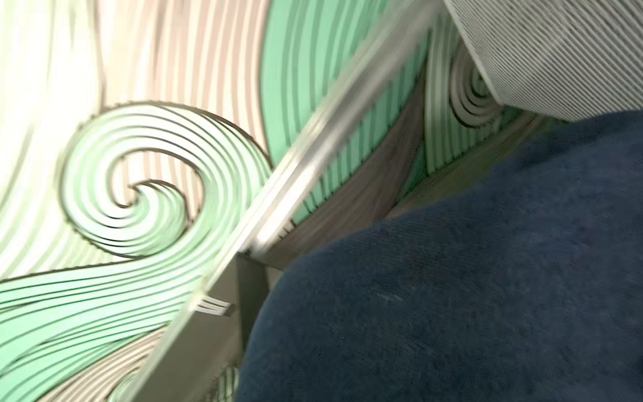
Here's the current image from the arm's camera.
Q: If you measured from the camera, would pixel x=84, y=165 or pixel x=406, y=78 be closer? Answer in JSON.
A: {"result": "pixel x=84, y=165"}
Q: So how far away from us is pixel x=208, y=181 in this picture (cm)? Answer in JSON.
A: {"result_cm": 26.6}
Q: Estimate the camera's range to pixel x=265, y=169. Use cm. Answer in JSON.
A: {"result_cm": 27.9}
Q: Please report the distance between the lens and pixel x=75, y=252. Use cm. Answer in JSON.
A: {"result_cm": 25.4}
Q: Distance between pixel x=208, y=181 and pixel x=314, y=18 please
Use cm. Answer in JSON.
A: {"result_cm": 16.6}
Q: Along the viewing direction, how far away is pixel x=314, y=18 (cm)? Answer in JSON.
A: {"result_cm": 23.5}
